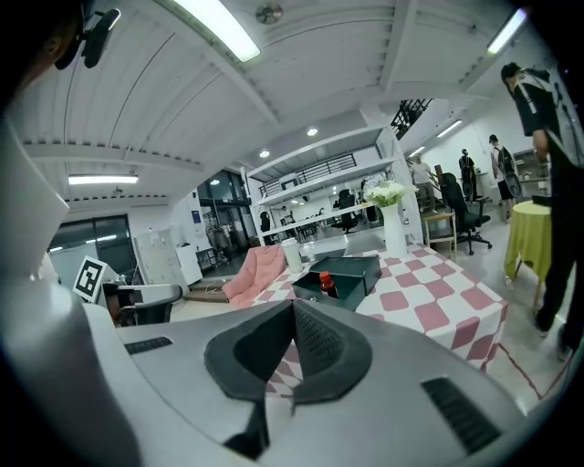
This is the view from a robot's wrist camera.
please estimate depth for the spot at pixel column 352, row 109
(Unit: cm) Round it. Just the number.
189

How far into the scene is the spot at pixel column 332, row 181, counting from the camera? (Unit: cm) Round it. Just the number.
167

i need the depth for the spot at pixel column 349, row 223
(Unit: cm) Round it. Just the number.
287

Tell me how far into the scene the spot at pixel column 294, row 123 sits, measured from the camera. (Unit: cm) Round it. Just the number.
209

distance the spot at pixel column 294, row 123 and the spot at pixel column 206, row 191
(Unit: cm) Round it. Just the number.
443

